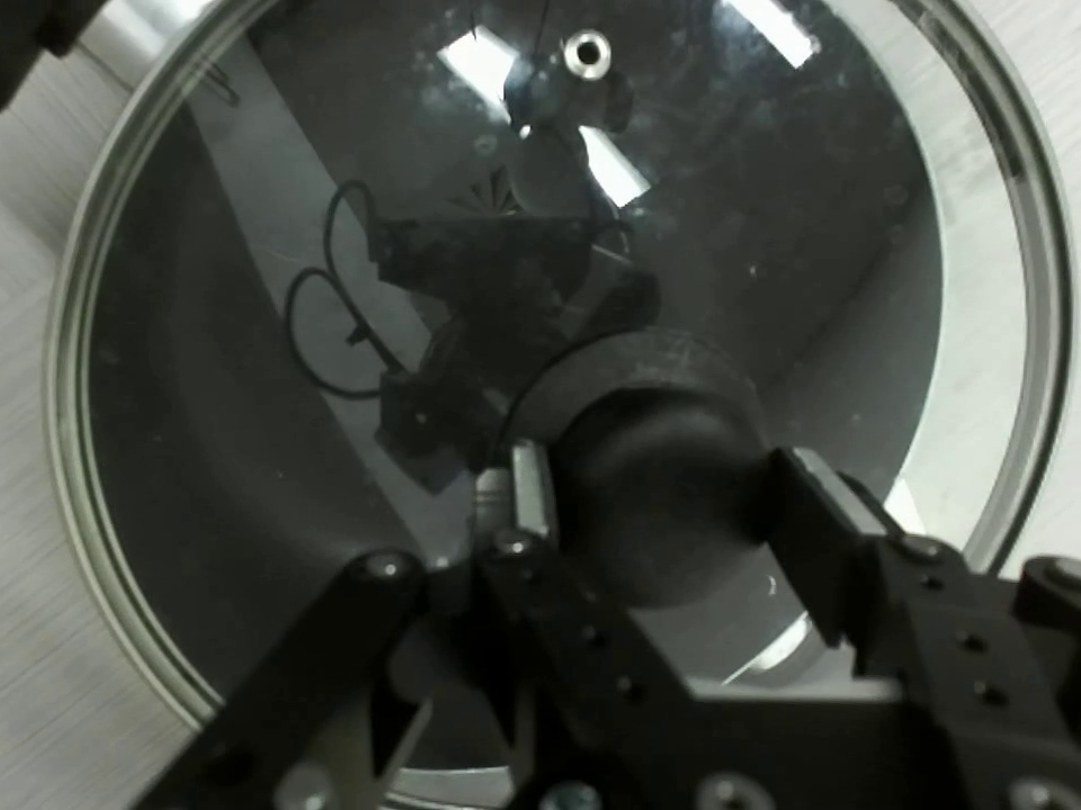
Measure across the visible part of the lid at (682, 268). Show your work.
Actual size ≈ 24.9 cm
Opposite edges: (52, 390), (1056, 196)
Size in pixels = √((1056 − 52)² + (390 − 196)²) = 1023 px
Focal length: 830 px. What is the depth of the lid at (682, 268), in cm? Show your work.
Depth = focal length × actual size ÷ size in pixels = 830 × 24.9 ÷ 1023 = 20.2 cm
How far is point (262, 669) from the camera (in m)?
0.097
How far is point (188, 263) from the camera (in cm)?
18.7
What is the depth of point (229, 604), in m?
0.206
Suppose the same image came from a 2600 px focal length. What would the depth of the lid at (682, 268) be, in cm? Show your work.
Depth = focal length × actual size ÷ size in pixels = 2600 × 24.9 ÷ 1023 = 63.3 cm
